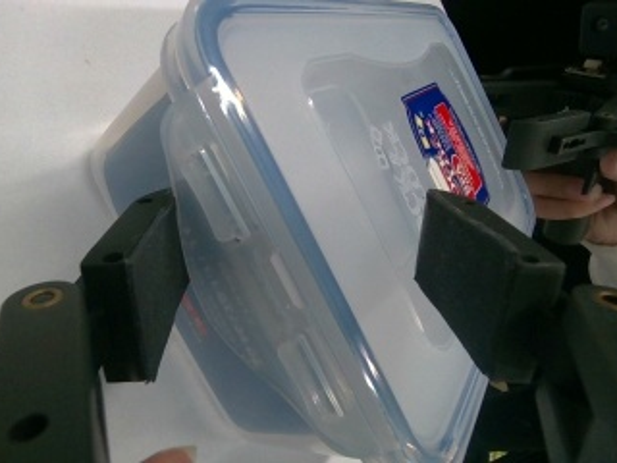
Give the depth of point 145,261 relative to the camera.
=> 2.8 in, roughly.
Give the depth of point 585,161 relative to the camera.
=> 9.5 in, roughly.
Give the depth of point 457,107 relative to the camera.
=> 7.1 in, roughly.
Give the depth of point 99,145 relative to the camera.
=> 4.9 in, roughly.
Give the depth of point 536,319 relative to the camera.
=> 3.1 in, roughly.
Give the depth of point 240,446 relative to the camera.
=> 5.4 in, roughly.
